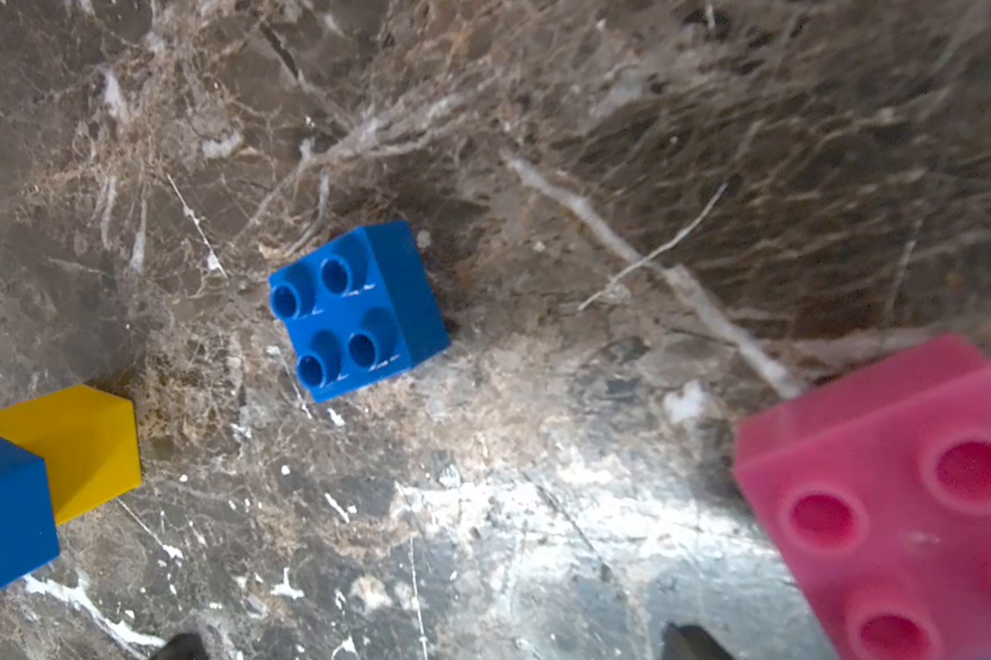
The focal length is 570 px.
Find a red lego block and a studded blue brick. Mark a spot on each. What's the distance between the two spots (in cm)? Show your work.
Red lego block: pixel (947, 546), depth: about 6.9 cm
Studded blue brick: pixel (352, 301), depth: about 12.7 cm
Gap across the image: about 8.7 cm
Depth gap = 12.7 - 6.9 = 5.8 cm
Straight-line distance = sqrt(gap across the image^2 + depth gap^2) = sqrt(8.7^2 + 5.8^2) = 10.5 cm
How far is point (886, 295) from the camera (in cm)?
9.8
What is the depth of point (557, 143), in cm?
11.8
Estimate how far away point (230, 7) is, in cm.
14.8
